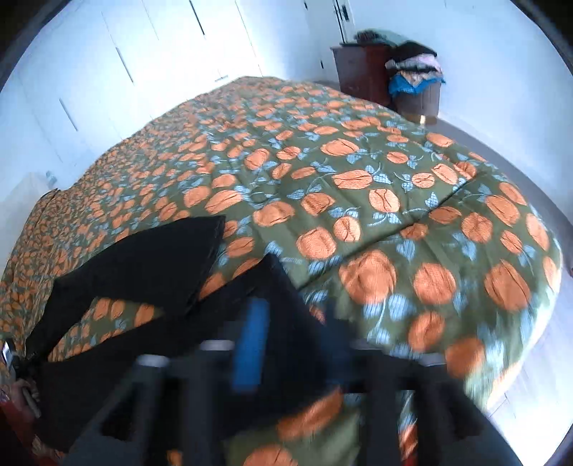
1. Give the depth of the spot at (x=388, y=332) relative to the camera. Answer in cm. Number only.
15.2
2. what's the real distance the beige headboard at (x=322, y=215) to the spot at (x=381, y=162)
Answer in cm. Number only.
No beige headboard in this image.
3. Find the bedspread. Give the pixel, then the depth in cm.
(x=376, y=186), 24.9 cm
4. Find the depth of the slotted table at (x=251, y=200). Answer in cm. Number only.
No slotted table visible.
